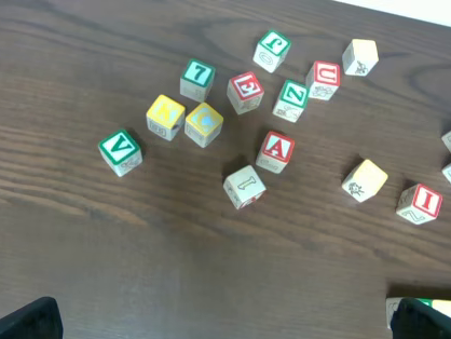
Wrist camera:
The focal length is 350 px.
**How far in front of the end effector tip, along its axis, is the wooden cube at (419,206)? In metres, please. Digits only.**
0.253

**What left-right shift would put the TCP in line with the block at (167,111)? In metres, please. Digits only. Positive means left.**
+0.058

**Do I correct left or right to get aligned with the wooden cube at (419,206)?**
right

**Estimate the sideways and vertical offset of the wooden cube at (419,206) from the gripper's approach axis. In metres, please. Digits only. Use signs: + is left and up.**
[-0.205, -0.100]

